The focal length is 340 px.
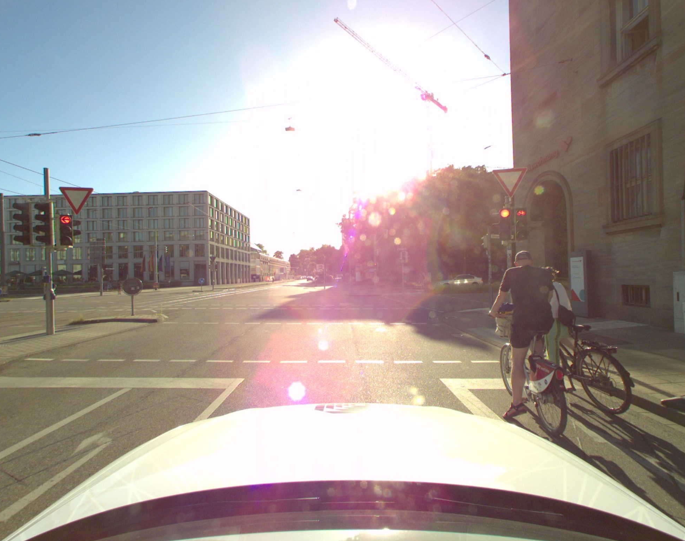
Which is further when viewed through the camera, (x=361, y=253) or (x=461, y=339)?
(x=361, y=253)

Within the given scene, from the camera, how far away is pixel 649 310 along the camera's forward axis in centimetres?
830

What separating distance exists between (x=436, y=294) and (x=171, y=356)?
65.3 feet

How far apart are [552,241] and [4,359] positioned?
55.3 ft

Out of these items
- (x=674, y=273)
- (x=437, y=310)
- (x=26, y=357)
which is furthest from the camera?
(x=437, y=310)

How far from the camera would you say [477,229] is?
158ft

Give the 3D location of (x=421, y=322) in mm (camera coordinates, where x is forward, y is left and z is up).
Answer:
(11487, -2639, -1752)

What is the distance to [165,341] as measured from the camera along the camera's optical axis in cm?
816

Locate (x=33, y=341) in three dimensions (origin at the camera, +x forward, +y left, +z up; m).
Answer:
(8.00, 7.44, -1.69)

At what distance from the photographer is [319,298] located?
22.9m

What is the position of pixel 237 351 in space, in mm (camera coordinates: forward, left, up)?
(6886, 2162, -1654)

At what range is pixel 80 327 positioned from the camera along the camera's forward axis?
10189 millimetres

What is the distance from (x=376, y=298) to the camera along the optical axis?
73.2 ft

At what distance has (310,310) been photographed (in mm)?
15783

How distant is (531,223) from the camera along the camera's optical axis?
44.6 ft

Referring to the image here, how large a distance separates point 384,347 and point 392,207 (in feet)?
129

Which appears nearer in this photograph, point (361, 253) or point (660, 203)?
point (660, 203)

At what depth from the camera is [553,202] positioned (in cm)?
1386

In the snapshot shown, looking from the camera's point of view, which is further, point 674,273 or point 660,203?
point 660,203

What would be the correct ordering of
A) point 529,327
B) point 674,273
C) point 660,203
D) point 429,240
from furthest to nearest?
point 429,240 > point 660,203 > point 674,273 > point 529,327

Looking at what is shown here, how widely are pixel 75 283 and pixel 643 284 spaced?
96.1 metres

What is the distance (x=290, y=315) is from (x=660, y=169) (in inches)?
464

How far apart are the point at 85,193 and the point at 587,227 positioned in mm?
14414
